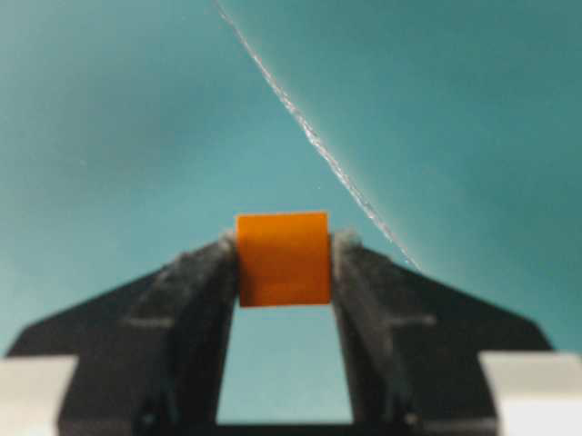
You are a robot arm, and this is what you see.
Input: is pixel (x=389, y=62) closer than 600 millimetres to the camera
Yes or no?
Output: yes
Input: Judging from the image, how far is pixel (x=493, y=266) from pixel (x=474, y=143)?
Output: 73 millimetres
Input: What's the depth of pixel (x=474, y=143) in this frame?
Output: 348 millimetres
Input: How far is it from pixel (x=483, y=260) over to pixel (x=498, y=213)?
Output: 29 millimetres
